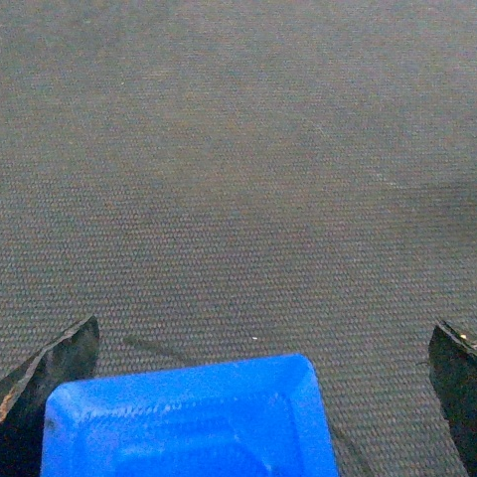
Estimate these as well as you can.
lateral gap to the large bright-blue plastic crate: left: 7 mm
